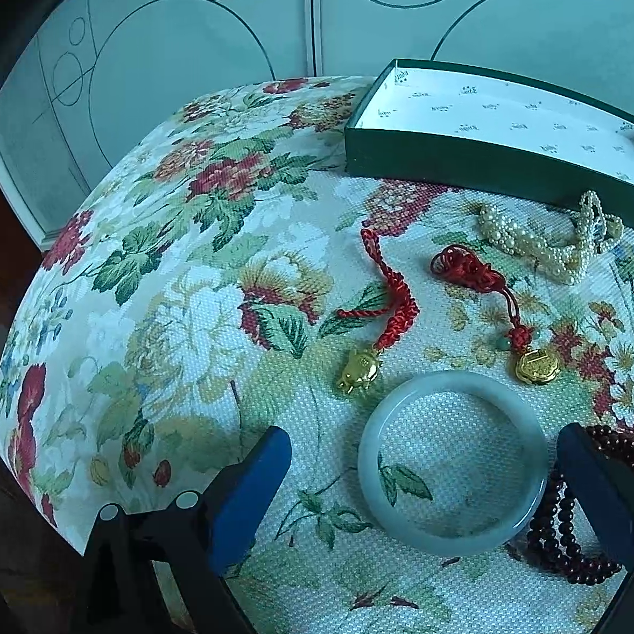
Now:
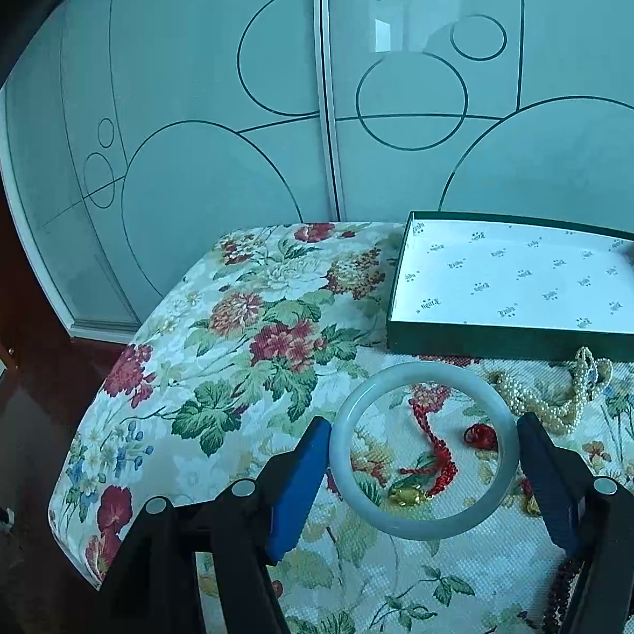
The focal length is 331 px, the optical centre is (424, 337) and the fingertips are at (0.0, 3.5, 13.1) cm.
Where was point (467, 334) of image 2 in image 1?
[447, 151]
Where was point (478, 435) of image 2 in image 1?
[450, 262]
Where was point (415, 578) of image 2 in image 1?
[343, 465]
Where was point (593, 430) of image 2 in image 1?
[602, 289]
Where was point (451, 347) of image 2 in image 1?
[425, 169]
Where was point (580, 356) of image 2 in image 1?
[586, 202]
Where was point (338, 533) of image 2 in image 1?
[245, 390]
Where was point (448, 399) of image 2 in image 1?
[415, 224]
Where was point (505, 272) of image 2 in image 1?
[497, 121]
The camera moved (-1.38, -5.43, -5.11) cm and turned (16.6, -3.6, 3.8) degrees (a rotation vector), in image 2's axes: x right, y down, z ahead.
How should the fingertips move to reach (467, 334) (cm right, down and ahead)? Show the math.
Same point in image 1: (447, 151)
Lens distortion: too large to triangulate
Depth by eye: about 24.3 cm
Right of the camera = (x - centre x) * depth / focal length = (467 - 424) * 24.3 / 331 = 3.2 cm
Down from the camera = (y - centre y) * depth / focal length = (334 - 337) * 24.3 / 331 = -0.2 cm
Offset = (right, down, depth) - fingertips = (3.2, -0.2, 24.3) - (0.0, 3.5, 13.1) = (3.2, -3.7, 11.2) cm
Between the fingers? no
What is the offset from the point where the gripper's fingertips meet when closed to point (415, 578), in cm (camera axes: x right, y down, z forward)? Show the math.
Same point in image 1: (343, 465)
Lens distortion: noticeable, but triangulation still works here
Without the rotation = (343, 465) rotated by (-16.6, 3.6, -3.8) degrees = (366, 596)
Shift in x = 366 - 415 = -49 px
Pixels from centre = 366 - 424 = -58 px
Depth = (focal length * move right - pixels from centre * move ahead) / shift = (331 * (-1.38) - (-58) * (-5.11)) / (-49) = (-456.78 - 296.38) / (-49) = -753.16 / (-49) = 15.4 cm
Right of the camera: about -0.5 cm
Down from the camera: about 14.0 cm
Offset = (right, down, depth) - fingertips = (-0.5, 14.0, 15.4) - (0.0, 3.5, 13.1) = (-0.5, 10.5, 2.3) cm
Between the fingers? no
